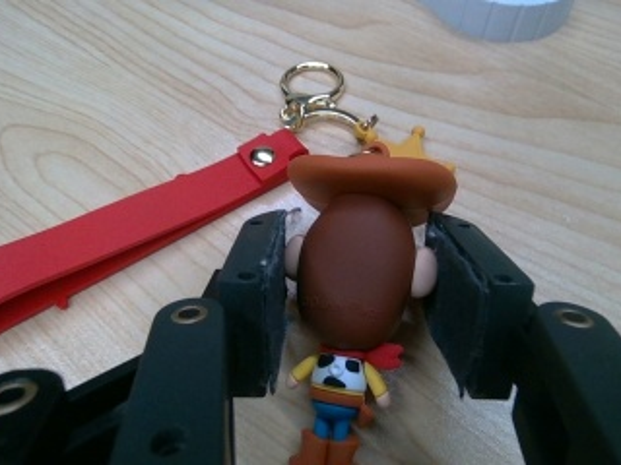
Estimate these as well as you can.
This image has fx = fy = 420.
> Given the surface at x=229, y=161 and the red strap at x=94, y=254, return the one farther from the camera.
The surface at x=229, y=161.
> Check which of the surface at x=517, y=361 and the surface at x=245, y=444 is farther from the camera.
The surface at x=245, y=444.
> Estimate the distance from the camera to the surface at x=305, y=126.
Around 0.145 metres.
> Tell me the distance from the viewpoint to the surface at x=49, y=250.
Around 0.110 metres.
